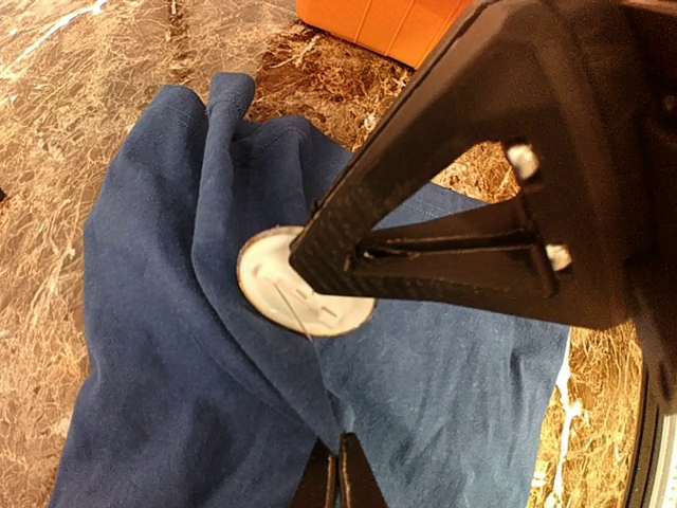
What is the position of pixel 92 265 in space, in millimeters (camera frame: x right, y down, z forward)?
(-107, 4, 140)

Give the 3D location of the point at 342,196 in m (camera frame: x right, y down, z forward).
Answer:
(0.003, -0.012, 0.073)

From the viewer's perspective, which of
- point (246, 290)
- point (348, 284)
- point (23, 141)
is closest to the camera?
point (348, 284)

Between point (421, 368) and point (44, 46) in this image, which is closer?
point (421, 368)

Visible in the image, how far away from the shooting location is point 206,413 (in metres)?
0.13

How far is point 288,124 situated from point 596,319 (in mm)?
161

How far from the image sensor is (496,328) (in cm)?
18.1

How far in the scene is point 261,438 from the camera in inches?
5.06

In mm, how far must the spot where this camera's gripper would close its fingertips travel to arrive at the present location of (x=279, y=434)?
46

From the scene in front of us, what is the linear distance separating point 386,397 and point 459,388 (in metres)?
0.04

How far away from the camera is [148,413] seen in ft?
0.41

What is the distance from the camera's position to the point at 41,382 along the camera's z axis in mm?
126

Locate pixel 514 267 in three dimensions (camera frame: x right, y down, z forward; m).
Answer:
(0.040, 0.003, 0.072)

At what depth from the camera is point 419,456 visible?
0.15m

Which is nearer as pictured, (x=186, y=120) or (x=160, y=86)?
(x=186, y=120)

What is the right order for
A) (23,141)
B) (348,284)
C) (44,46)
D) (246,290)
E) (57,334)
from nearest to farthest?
1. (348,284)
2. (246,290)
3. (57,334)
4. (23,141)
5. (44,46)

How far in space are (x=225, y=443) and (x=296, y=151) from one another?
5.26 inches

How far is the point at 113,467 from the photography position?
112mm

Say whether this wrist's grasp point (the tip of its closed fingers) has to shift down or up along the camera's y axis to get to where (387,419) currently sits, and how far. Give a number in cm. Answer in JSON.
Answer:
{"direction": "down", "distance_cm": 1.9}

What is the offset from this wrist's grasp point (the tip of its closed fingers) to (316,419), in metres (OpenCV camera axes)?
(-0.006, -0.007, 0.005)

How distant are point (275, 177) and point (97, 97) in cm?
14.2

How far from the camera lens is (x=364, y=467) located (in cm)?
7.2

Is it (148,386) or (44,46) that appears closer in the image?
(148,386)

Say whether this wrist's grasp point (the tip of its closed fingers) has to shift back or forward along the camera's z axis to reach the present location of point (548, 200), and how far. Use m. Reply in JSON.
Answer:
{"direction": "back", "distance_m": 0.043}

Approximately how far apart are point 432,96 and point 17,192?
0.22m

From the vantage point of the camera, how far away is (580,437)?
184mm

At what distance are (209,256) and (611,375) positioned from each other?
0.943 ft
